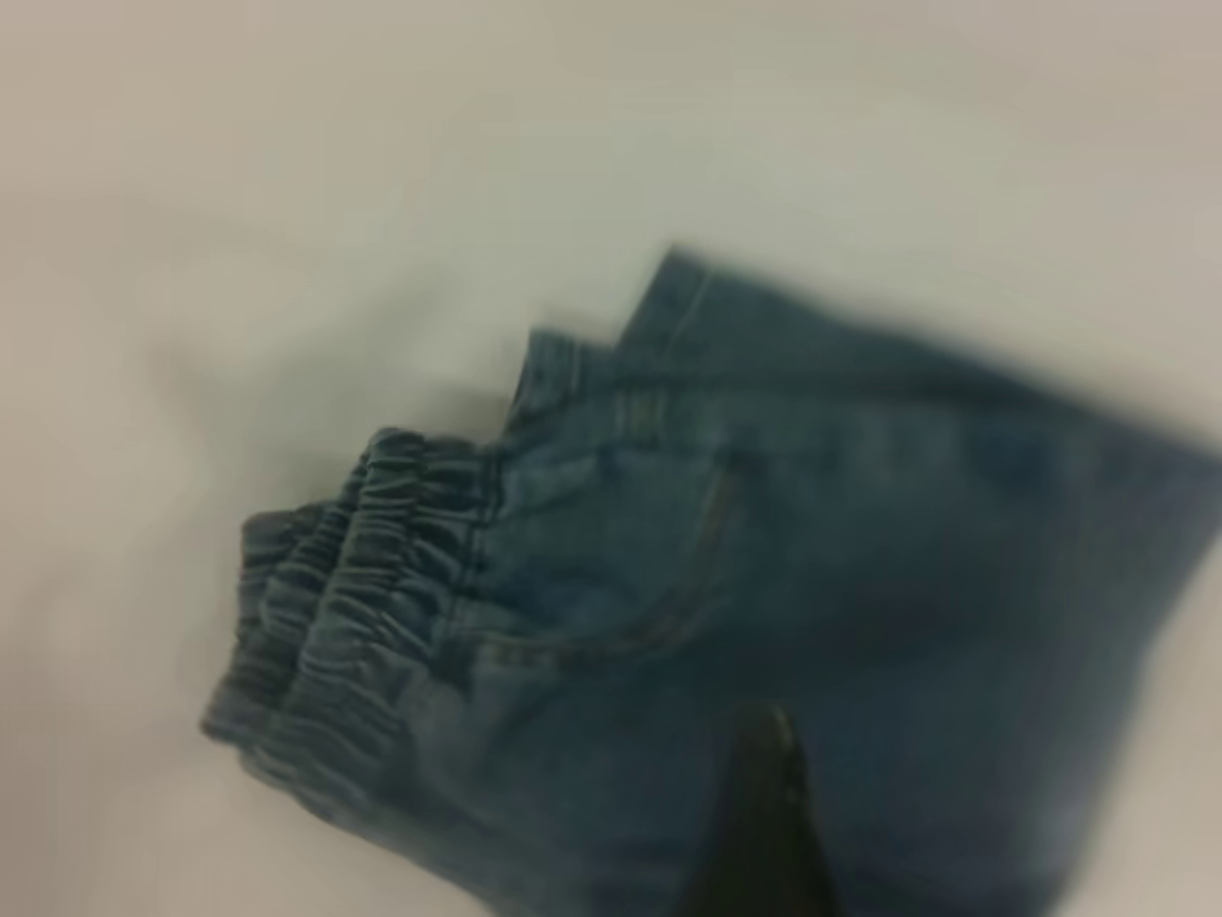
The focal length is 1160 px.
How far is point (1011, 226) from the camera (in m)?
0.40
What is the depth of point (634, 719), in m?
0.40
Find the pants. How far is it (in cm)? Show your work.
Location: (802, 595)
Edges: (345, 486), (1102, 779)
Size in pixels = sqrt((1102 - 345)^2 + (779 - 486)^2) = 812 px
True size ≈ 27.6 cm
Depth = focal length * true size / size in pixels = 1160 * 27.6 / 812 = 39.4 cm
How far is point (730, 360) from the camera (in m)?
0.41
